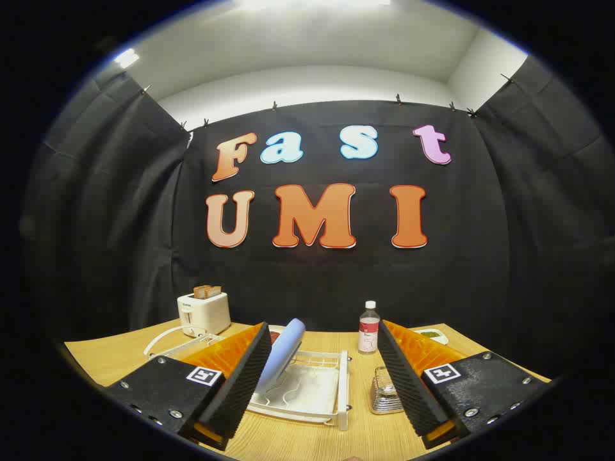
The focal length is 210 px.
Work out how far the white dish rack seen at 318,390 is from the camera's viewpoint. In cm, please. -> 31.0 centimeters.
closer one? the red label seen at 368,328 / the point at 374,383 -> The point at 374,383.
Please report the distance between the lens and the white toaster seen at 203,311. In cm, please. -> 54.9 centimeters.
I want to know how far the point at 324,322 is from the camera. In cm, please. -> 77.7 centimeters.
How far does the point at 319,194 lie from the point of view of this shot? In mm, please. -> 889 millimeters.
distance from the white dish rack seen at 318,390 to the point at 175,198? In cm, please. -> 122.6 centimeters.
